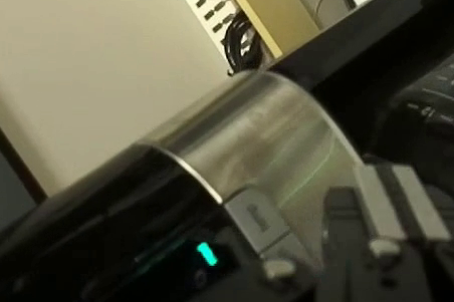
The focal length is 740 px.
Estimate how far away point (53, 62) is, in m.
0.58
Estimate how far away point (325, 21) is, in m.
0.68
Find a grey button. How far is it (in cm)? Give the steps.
Position in the image: (251, 209)
Edges: (239, 193), (274, 241)
Size in pixels = √((274 - 239)² + (241 - 193)²) = 59 px
True size ≈ 1.6 cm
Distance = focal length × true size / size in pixels = 740 × 1.6 / 59 = 20.1 cm
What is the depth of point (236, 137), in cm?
20.7
